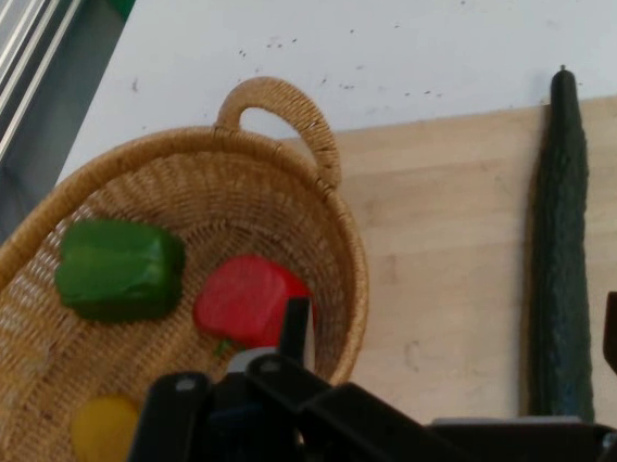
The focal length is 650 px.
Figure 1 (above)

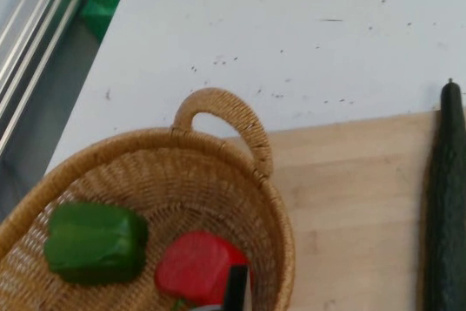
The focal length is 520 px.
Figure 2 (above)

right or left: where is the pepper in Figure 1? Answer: left
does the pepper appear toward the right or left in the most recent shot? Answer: left
